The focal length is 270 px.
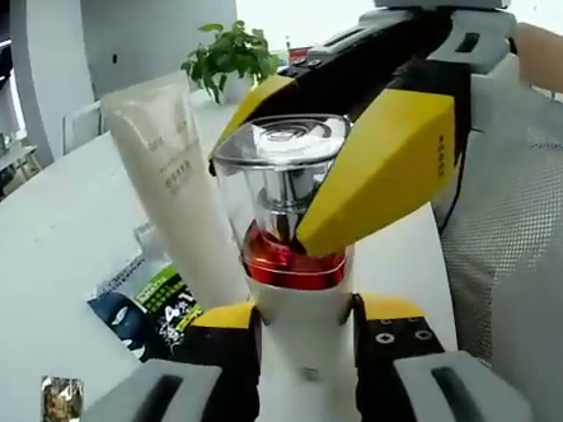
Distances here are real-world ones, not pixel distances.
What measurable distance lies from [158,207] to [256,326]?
65 millimetres

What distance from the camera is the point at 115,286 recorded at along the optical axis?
0.248 meters

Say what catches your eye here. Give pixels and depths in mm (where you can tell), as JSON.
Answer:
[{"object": "cream tube", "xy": [170, 187], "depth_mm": 114}, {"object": "bottle", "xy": [292, 258]}, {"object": "potted plant", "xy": [231, 66], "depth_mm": 853}, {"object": "white table", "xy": [31, 276]}, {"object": "gold foil packet", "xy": [60, 403]}]

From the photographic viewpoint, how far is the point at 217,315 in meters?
0.100

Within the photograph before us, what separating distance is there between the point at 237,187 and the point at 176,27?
9.881 feet

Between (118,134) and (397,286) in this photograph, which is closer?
(118,134)

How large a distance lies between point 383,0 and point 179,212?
6.16 inches

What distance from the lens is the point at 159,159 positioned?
107mm

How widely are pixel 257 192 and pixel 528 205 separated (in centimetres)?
24.0

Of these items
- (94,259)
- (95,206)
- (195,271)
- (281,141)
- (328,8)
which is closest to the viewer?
(281,141)

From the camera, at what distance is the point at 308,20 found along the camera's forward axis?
6.386 feet

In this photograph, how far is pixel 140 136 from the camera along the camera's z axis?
96mm

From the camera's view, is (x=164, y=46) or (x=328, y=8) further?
(x=164, y=46)

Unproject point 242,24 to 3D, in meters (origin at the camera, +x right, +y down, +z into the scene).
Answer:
(-0.185, -0.777, 0.933)

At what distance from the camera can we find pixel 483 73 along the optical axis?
5.5 cm

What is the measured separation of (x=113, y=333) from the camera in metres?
0.199

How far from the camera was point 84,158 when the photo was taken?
0.711m

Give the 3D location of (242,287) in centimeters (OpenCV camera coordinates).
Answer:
(-2.8, 5.4, 18.2)
